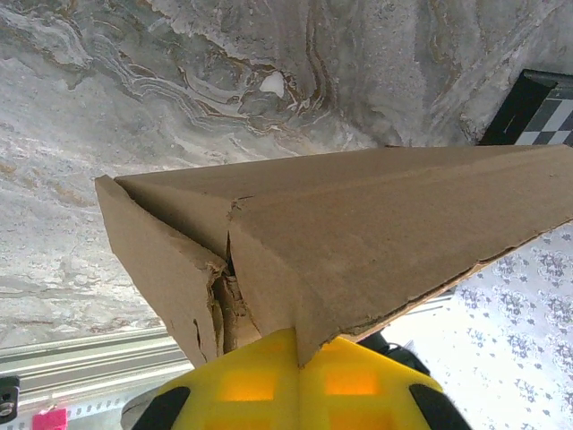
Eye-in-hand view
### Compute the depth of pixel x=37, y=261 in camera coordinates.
0.270m

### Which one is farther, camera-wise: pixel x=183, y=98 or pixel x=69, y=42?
pixel x=183, y=98

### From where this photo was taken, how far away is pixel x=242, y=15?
0.226m

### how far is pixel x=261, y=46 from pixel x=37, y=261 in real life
0.236m

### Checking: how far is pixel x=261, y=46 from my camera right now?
0.244m

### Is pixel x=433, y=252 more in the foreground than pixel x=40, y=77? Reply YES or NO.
YES

